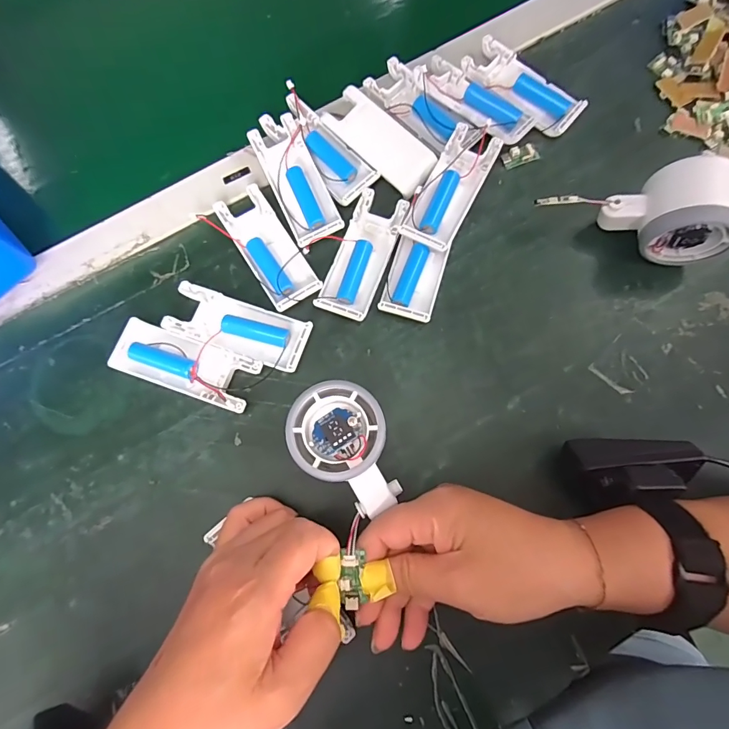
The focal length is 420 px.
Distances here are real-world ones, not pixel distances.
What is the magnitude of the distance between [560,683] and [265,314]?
0.305 metres

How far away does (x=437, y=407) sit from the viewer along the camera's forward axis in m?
0.298

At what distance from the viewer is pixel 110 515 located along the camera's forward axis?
0.928ft

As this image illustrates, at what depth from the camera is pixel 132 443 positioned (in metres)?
0.295

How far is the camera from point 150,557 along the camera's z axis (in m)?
0.275

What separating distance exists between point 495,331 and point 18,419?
1.154ft

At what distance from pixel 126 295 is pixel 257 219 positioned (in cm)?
11.7

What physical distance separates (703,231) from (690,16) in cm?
23.3

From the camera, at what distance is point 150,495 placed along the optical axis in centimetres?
28.5

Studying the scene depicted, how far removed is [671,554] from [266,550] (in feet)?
0.670

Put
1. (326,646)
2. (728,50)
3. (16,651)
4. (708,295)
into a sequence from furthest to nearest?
(728,50) → (708,295) → (16,651) → (326,646)

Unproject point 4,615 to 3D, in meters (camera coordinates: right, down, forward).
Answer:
(-0.233, 0.162, 0.269)

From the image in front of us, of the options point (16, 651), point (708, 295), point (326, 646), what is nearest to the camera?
point (326, 646)

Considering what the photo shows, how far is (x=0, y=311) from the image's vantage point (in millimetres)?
310

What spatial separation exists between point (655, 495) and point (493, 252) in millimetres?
196

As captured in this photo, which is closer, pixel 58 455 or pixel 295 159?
pixel 58 455

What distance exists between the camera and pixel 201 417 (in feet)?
0.978

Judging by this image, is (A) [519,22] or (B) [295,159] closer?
(B) [295,159]

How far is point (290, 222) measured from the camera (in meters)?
0.331

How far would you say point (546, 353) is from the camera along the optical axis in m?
0.303

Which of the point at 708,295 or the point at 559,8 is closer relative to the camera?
the point at 708,295

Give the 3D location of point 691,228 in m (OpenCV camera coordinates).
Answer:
(0.222, -0.092, 0.281)

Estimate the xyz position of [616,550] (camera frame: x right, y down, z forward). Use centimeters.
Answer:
(12.6, 9.3, 20.8)
